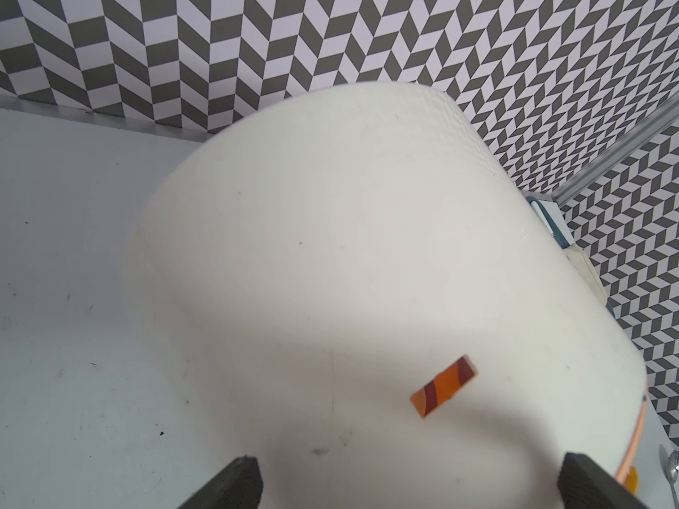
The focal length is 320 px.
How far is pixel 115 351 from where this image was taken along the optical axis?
0.901 ft

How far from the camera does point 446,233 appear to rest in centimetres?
12.2

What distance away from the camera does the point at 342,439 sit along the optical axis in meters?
0.095

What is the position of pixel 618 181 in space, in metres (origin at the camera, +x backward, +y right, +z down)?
(-0.624, 0.612, -0.152)

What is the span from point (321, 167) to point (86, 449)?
0.261 meters

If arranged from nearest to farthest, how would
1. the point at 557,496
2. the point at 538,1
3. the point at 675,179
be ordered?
the point at 557,496 < the point at 538,1 < the point at 675,179

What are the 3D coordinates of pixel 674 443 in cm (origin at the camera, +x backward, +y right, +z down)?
(-53.5, 69.3, 36.5)

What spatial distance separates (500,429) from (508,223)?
0.269 ft

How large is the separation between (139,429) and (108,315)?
0.090 meters

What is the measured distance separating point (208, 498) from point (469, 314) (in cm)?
9.2

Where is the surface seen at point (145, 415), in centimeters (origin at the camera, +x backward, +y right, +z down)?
(-26.1, -14.7, 11.7)

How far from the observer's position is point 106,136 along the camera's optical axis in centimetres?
36.9

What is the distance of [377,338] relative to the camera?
108 millimetres

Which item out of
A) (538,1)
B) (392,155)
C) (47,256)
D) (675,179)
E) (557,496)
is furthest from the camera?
(675,179)

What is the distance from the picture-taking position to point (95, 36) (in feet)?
1.080

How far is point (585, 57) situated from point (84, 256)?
0.642 meters

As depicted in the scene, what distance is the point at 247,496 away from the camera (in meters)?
0.086

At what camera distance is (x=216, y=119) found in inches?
16.28

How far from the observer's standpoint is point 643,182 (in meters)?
0.584

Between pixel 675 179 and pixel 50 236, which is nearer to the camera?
pixel 50 236

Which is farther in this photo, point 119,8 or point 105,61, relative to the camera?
point 105,61

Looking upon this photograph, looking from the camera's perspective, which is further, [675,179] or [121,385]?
[675,179]

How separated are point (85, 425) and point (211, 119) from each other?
0.313 m
